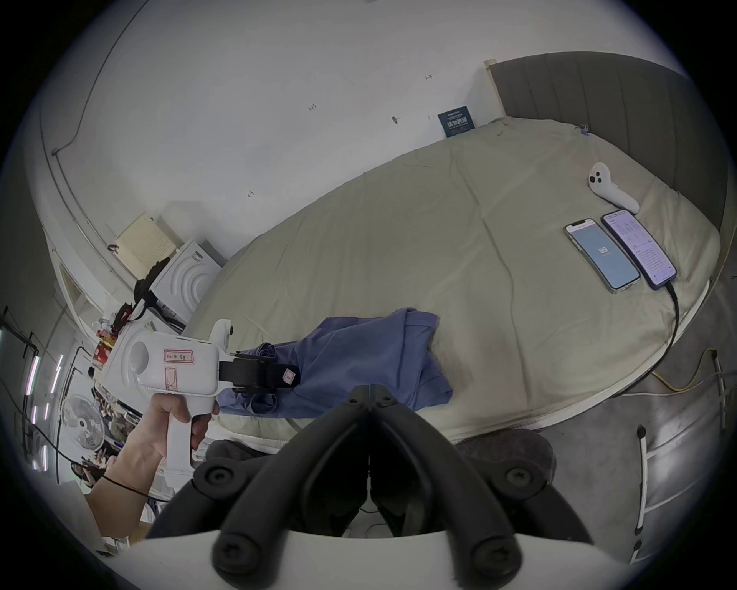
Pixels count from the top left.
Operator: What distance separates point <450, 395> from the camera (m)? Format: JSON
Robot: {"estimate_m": 0.204}
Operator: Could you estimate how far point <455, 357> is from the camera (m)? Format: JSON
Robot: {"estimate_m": 0.240}
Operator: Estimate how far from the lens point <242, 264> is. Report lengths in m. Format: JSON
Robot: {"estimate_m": 1.038}
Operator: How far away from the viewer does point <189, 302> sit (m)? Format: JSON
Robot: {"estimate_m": 1.134}
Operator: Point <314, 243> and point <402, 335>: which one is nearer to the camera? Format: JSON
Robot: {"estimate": "point <402, 335>"}
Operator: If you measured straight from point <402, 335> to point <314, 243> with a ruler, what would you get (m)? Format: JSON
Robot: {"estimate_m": 0.509}
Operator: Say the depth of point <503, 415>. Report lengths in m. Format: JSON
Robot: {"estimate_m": 0.175}
